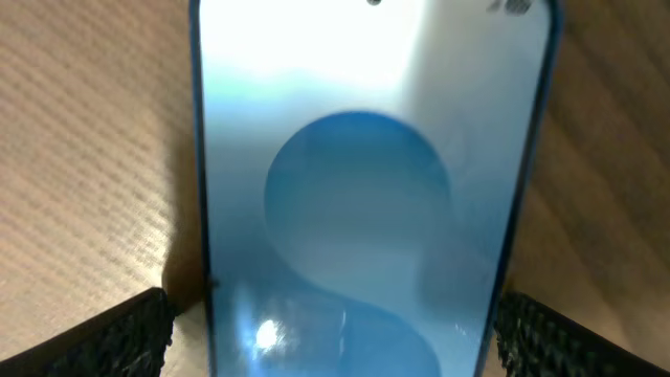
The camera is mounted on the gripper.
(1) From the tips of the fingers, how far is it to the phone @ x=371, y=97 (meters)? Roughly is fine.
Solution: about 0.06 m
